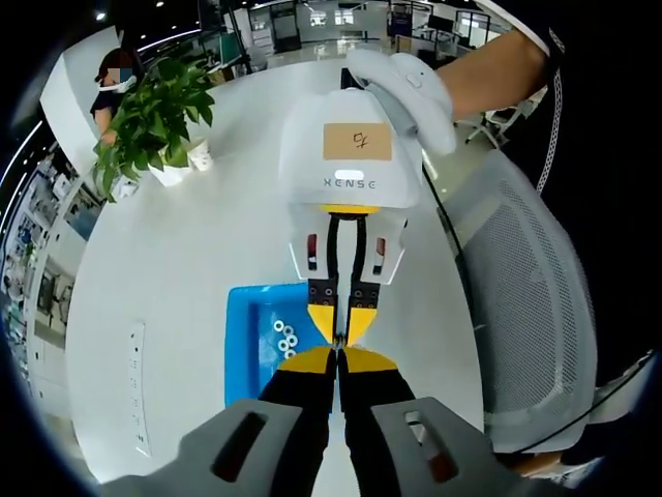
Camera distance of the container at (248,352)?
25.9 centimetres.
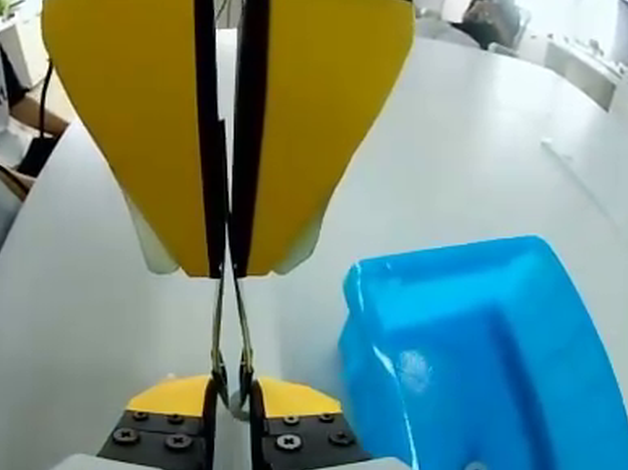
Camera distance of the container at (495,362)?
16.0 centimetres.
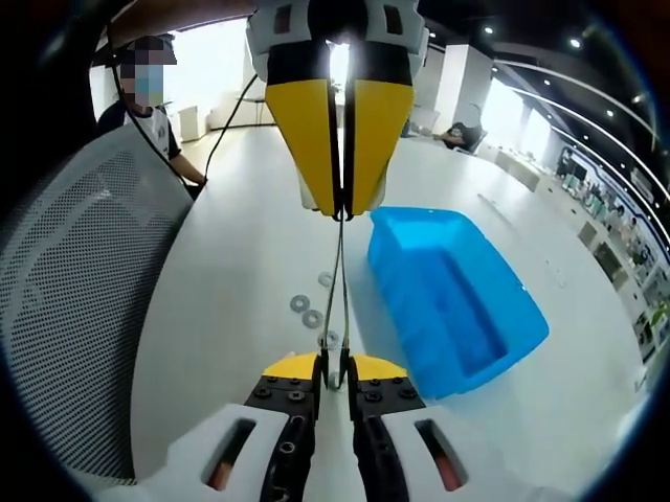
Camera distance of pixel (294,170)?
36.9 centimetres.
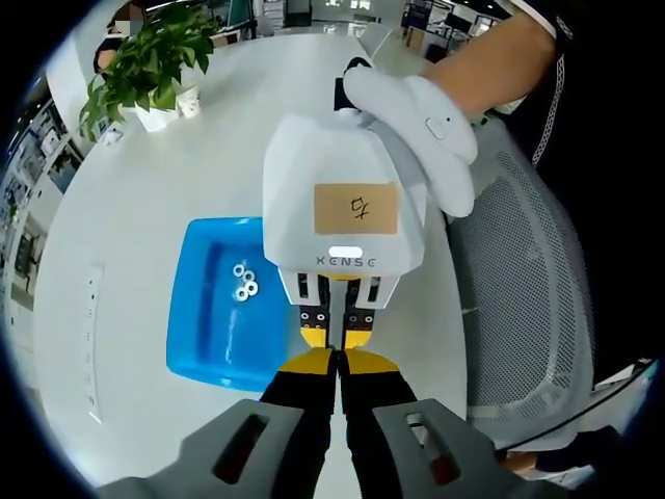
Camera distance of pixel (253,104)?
40.6 centimetres.
